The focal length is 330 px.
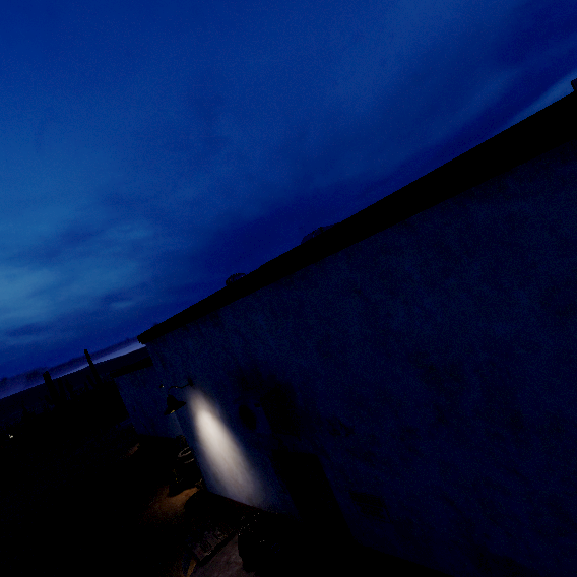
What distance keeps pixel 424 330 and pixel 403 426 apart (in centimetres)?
125

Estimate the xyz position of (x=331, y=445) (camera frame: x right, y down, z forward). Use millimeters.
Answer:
(619, 2209, 4643)

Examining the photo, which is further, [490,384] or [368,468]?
[368,468]

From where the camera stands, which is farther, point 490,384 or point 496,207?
point 490,384

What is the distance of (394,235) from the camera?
3.08 metres

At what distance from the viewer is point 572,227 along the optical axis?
2183mm

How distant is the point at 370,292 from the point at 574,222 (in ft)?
5.79

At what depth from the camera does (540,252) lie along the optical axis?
2347 millimetres

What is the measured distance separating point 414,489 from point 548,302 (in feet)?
8.92

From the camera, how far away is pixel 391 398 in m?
3.69

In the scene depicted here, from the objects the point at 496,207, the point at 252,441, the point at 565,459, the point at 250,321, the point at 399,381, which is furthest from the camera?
the point at 252,441

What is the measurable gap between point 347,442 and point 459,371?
2.03m

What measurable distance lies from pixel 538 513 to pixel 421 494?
3.89ft

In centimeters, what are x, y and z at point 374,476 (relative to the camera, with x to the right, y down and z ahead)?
(112, 243, 425)

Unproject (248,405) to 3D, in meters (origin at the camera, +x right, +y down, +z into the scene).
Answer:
(-0.60, 1.78, 5.03)

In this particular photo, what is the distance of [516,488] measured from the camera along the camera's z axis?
302cm

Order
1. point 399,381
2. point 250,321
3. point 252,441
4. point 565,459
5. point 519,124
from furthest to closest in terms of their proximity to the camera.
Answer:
point 252,441, point 250,321, point 399,381, point 565,459, point 519,124

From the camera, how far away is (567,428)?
102 inches

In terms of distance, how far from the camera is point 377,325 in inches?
139

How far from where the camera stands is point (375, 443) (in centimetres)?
406

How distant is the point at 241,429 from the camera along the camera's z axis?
630 cm

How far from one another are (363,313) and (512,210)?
67.8 inches

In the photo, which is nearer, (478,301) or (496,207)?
(496,207)
